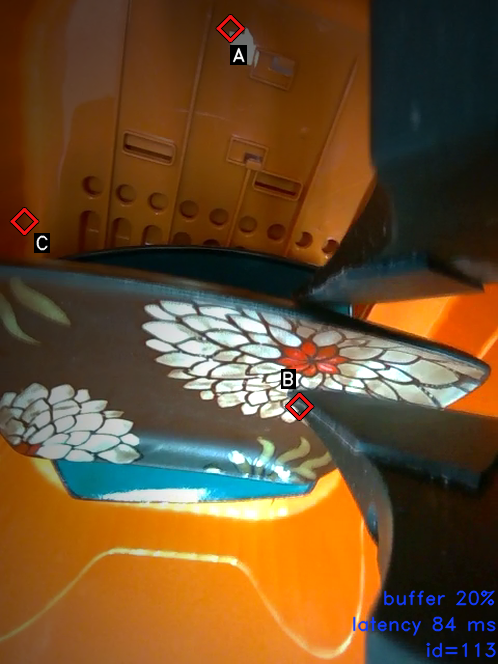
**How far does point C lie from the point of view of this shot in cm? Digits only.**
19.6

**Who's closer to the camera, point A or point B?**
point B

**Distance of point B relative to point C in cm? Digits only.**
16.2

